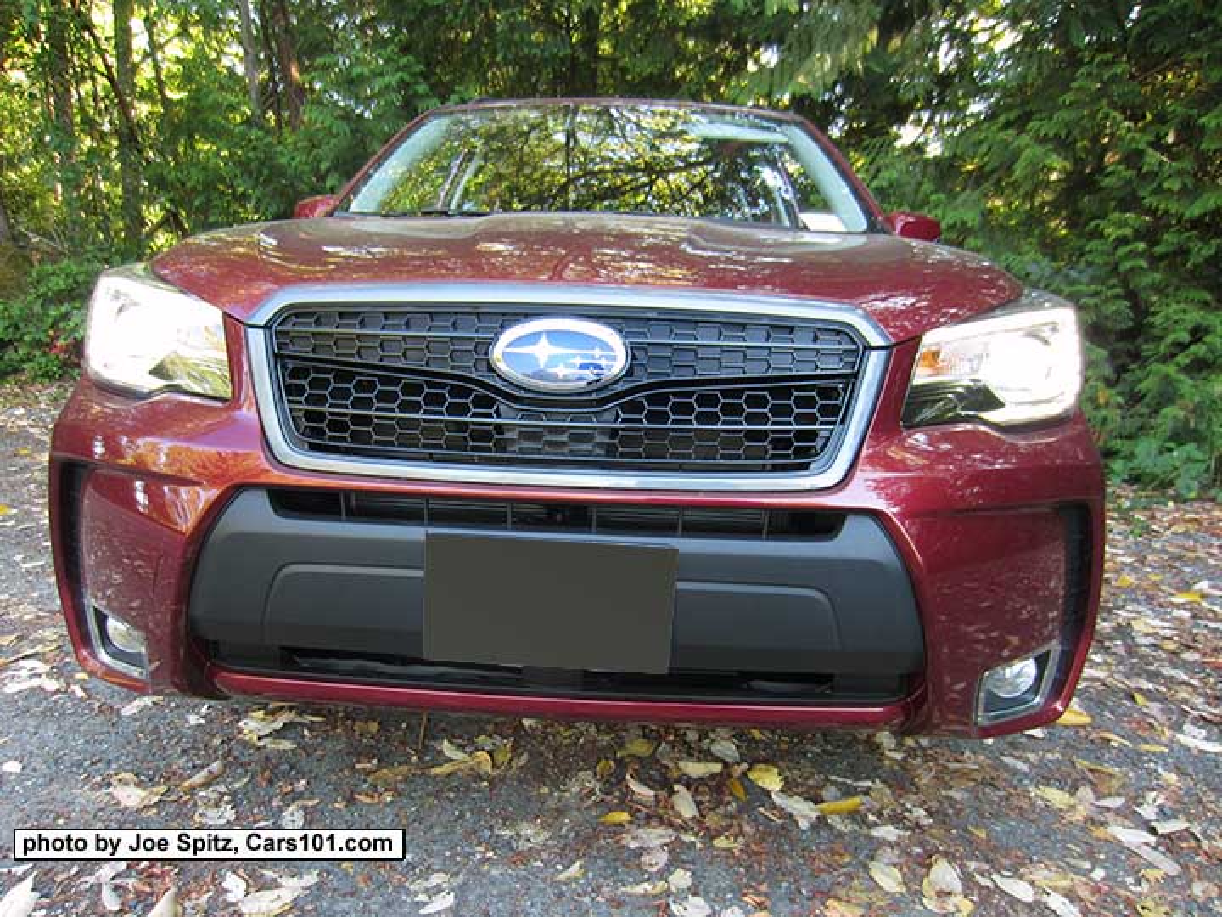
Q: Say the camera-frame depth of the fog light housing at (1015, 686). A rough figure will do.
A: 1.5 m.
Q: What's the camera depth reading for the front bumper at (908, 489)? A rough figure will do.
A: 1.4 m.
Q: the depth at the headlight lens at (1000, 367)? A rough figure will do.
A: 1.5 m.
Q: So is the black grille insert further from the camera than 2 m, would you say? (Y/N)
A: N.
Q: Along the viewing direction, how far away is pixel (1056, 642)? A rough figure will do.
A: 1.5 m.
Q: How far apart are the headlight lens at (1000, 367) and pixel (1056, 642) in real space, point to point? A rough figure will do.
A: 0.4 m.
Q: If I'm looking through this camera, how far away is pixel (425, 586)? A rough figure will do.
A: 1.4 m.
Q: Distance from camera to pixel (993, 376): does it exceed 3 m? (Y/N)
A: N.
